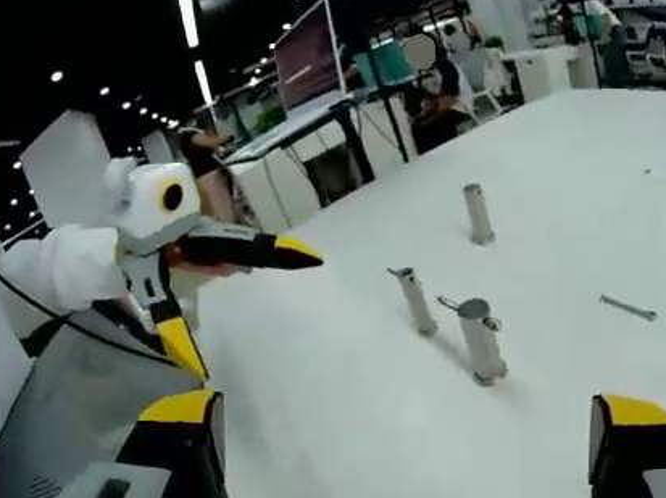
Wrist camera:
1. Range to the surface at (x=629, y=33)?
272.6 cm.
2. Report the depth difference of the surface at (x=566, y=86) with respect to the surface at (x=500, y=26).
-167.0 cm.
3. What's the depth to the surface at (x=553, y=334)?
20.7 cm.
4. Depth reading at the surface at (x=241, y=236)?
31.2 cm.
